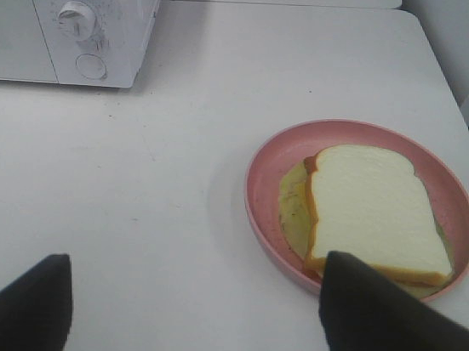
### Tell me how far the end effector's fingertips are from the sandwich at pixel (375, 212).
28.6 centimetres

